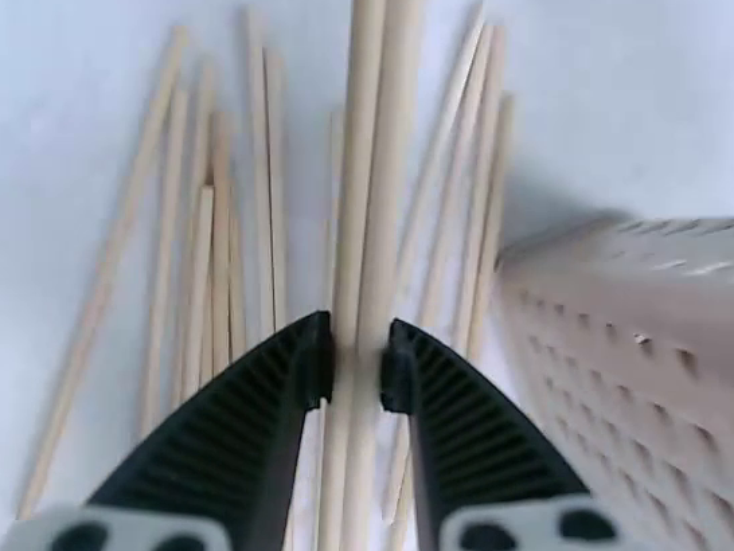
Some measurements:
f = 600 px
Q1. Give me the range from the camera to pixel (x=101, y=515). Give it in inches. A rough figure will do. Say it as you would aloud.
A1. three inches

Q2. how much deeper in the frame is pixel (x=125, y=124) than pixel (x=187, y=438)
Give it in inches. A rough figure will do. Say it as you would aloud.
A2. five inches

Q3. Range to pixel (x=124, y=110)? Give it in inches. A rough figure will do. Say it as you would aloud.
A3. nine inches

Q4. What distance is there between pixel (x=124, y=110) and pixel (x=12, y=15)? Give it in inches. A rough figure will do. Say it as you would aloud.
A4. two inches

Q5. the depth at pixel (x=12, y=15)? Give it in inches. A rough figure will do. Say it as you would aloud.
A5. eight inches

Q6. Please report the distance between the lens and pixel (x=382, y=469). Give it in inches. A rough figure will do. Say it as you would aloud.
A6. nine inches

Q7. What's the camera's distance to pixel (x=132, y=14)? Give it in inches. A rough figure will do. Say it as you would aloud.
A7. nine inches

